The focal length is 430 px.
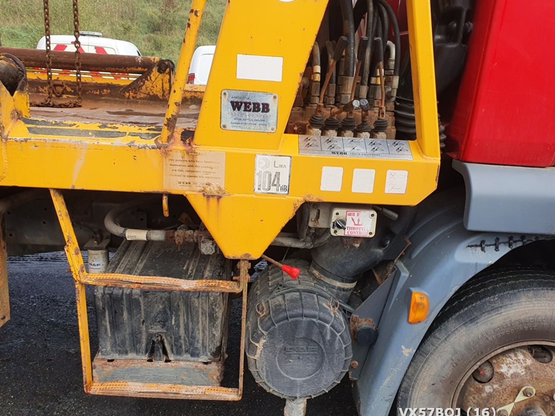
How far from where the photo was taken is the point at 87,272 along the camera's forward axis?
6.63 feet

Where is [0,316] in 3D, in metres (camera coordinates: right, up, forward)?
(-1.38, -0.54, 2.14)

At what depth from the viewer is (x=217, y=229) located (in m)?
1.67

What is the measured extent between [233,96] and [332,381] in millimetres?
1293

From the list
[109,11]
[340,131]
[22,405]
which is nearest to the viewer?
[340,131]

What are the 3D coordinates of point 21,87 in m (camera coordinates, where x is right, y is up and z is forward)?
(-1.05, 0.49, 1.74)

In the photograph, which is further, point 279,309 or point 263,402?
point 263,402

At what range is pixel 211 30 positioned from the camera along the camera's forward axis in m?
2.29

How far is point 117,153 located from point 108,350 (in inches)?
37.4

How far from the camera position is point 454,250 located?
5.64 feet

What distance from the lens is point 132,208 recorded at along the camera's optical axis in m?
2.13

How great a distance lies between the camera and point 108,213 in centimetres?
204

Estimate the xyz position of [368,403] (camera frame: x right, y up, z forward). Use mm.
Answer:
(400, -861, 1905)

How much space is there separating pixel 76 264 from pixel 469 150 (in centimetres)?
164

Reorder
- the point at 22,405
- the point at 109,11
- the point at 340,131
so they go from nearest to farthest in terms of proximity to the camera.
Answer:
the point at 340,131, the point at 22,405, the point at 109,11

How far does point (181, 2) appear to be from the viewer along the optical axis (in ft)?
13.4

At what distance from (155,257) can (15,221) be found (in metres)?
0.83

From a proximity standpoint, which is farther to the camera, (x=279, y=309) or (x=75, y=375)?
(x=75, y=375)

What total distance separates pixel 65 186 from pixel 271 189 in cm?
77

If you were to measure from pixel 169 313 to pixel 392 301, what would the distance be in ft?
3.24

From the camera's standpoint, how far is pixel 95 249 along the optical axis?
6.92 feet

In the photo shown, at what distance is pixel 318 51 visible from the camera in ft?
5.74

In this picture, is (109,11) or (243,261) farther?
(109,11)
